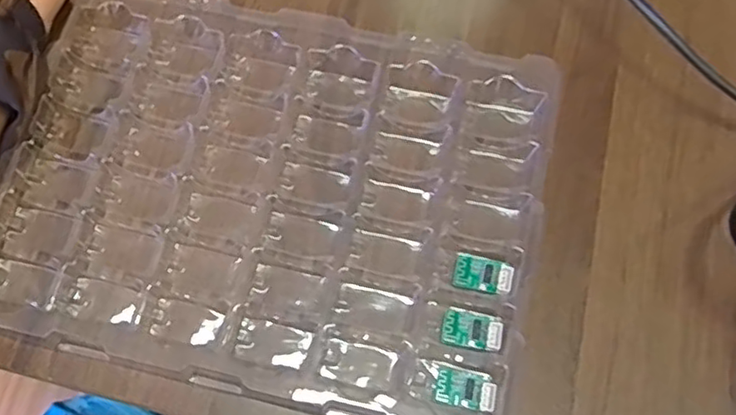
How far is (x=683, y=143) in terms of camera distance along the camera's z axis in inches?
14.72

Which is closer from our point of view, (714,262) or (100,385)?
(100,385)

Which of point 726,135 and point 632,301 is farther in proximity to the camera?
point 726,135

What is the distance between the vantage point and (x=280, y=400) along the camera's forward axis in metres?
0.30

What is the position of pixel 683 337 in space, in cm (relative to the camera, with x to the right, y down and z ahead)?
(15.5, 6.6, 33.0)

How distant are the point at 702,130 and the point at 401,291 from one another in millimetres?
195

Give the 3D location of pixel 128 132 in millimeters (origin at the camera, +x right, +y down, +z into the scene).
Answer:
(-135, -42, 343)

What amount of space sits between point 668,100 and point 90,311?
0.34m

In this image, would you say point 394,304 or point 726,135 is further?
point 726,135

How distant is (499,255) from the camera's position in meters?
0.33

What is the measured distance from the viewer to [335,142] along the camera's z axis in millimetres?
357

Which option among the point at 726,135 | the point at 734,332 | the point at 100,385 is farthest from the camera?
the point at 726,135

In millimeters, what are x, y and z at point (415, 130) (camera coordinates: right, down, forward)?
(24, -41, 354)

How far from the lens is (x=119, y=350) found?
0.30 metres

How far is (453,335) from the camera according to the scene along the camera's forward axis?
1.044ft

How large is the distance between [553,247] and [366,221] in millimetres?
100

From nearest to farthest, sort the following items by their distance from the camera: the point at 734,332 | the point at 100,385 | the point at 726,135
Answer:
the point at 100,385 → the point at 734,332 → the point at 726,135

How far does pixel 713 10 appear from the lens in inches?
15.90

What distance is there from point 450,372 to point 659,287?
11.8 cm

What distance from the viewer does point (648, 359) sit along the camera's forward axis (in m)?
0.33

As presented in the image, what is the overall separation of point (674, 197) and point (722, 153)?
1.45 inches

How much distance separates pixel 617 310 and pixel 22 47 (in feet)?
1.10

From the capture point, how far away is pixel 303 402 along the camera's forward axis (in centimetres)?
30.1
